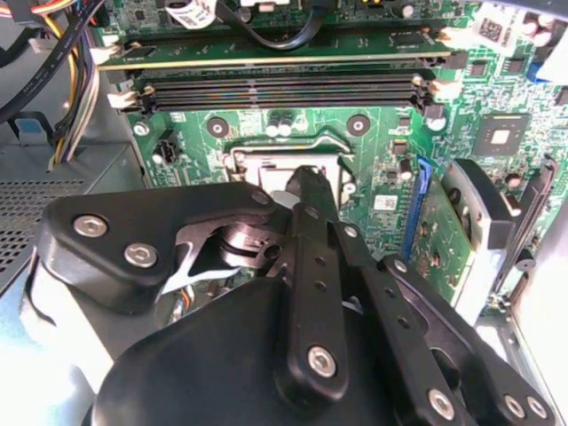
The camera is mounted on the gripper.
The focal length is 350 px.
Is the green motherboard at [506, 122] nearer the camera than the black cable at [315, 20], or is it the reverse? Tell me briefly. The black cable, by the look of it.
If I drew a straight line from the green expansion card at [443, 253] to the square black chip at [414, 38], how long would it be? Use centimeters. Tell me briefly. Estimated: 9.4 centimetres.
